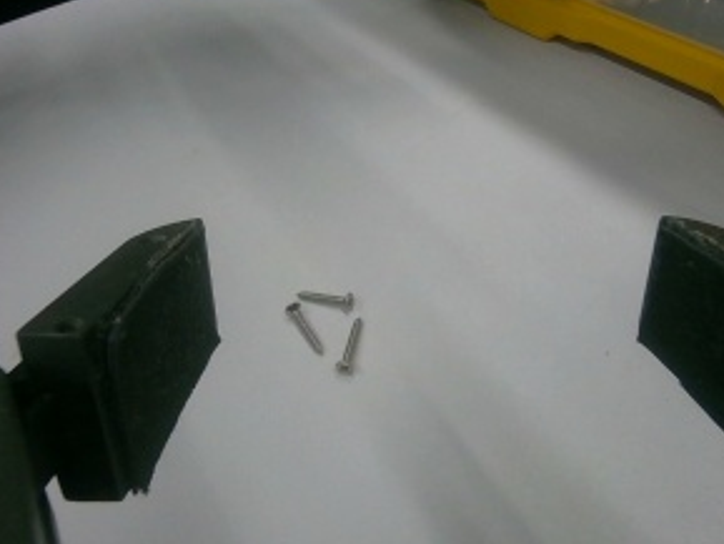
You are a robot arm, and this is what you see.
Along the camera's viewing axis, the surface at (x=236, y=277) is 24 cm out.
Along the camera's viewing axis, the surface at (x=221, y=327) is 22 cm out.
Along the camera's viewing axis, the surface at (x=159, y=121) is 34 cm out.
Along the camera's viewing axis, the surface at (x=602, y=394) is 17 cm out.
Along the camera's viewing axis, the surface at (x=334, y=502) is 16 cm out.
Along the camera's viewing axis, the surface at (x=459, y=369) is 19 cm out.
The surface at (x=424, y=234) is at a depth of 23 cm.
